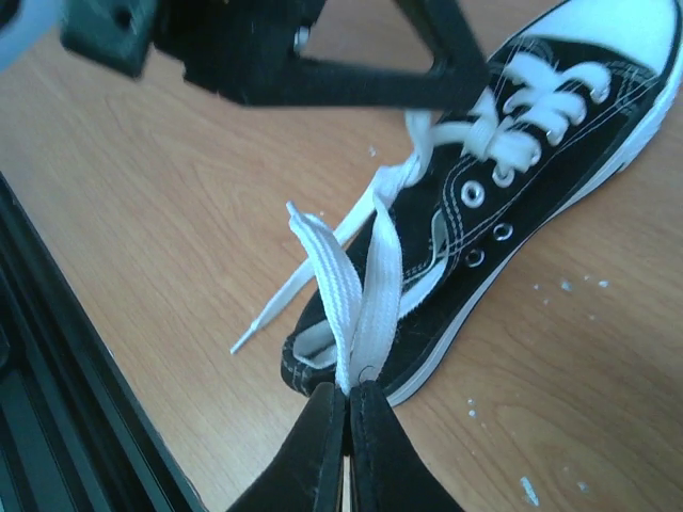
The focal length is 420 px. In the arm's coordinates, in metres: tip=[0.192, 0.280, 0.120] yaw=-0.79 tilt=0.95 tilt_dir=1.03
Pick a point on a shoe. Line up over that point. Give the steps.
Shoe: pixel (582, 91)
Going straight down, the gripper lands at: (423, 432)
Error right in the image ≈ 0.084 m
Error up in the image ≈ 0.128 m
Image right, in the arm's axes = (cos(yaw), sin(yaw)) = (cos(-0.79), sin(-0.79)) = (0.704, -0.710)
Image up, in the arm's axes = (-sin(yaw), cos(yaw)) = (0.710, 0.704)
Move = error right × image right + error up × image up = 0.084 × (0.704, -0.710) + 0.128 × (0.710, 0.704) = (0.150, 0.030) m
New position = tip + move = (0.192, 0.280) + (0.150, 0.030) = (0.342, 0.310) m
Distance to move = √(0.150² + 0.030²) = 0.153 m
Lined up already (within 0.02 m)? 0.153 ≥ 0.02, so no
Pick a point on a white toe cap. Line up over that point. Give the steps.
White toe cap: pixel (636, 29)
Going straight down, the gripper lands at: (423, 432)
Error right in the image ≈ 0.115 m
Error up in the image ≈ 0.162 m
Image right, in the arm's axes = (cos(yaw), sin(yaw)) = (cos(-0.79), sin(-0.79)) = (0.704, -0.710)
Image up, in the arm's axes = (-sin(yaw), cos(yaw)) = (0.710, 0.704)
Move = error right × image right + error up × image up = 0.115 × (0.704, -0.710) + 0.162 × (0.710, 0.704) = (0.196, 0.032) m
New position = tip + move = (0.192, 0.280) + (0.196, 0.032) = (0.388, 0.312) m
Distance to move = √(0.196² + 0.032²) = 0.199 m
Lined up already (within 0.02 m)? 0.199 ≥ 0.02, so no
